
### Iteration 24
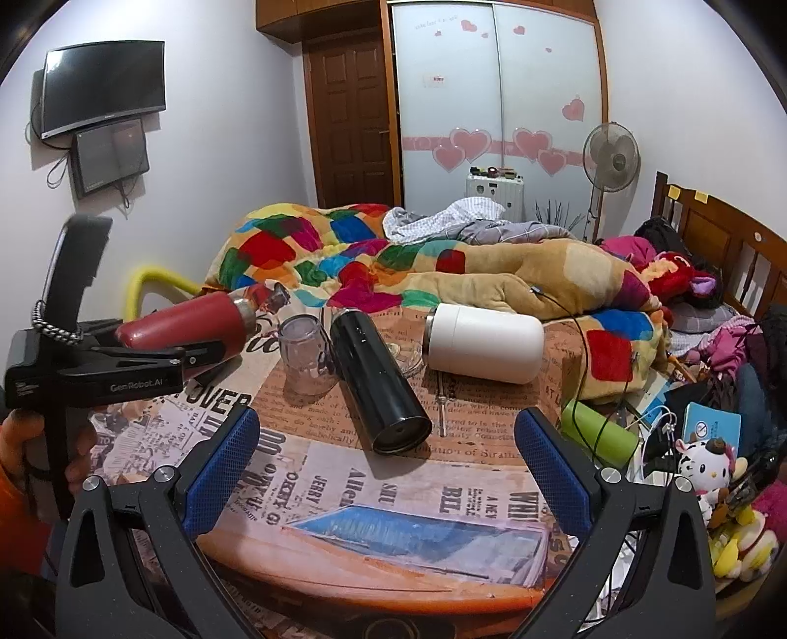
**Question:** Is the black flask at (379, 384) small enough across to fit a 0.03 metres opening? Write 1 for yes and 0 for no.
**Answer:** 0


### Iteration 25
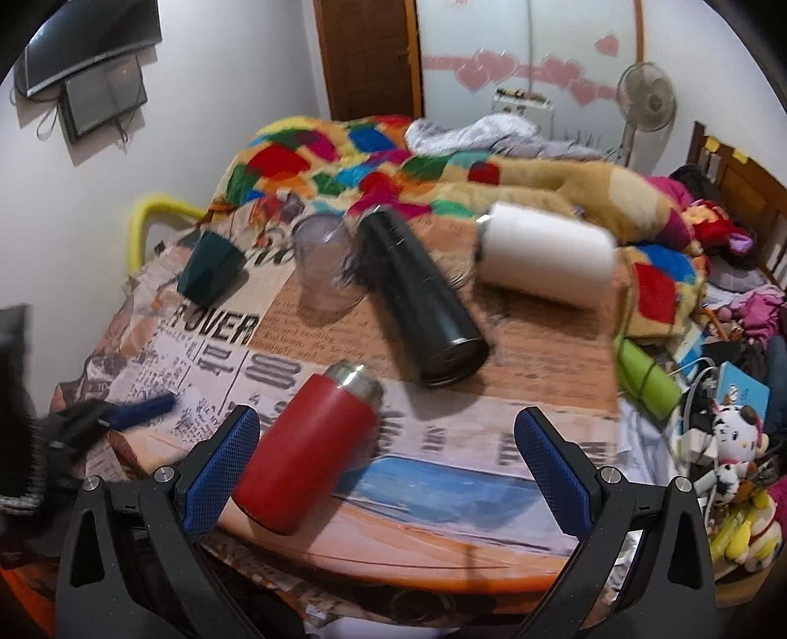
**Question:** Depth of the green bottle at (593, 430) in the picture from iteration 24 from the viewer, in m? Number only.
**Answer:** 0.406

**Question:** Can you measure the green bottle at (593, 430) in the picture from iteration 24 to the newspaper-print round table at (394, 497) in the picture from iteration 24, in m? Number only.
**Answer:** 0.375

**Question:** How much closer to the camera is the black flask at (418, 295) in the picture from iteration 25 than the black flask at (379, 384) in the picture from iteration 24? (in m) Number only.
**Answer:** 0.070

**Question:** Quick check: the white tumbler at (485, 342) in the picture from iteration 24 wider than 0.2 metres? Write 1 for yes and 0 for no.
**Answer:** 0

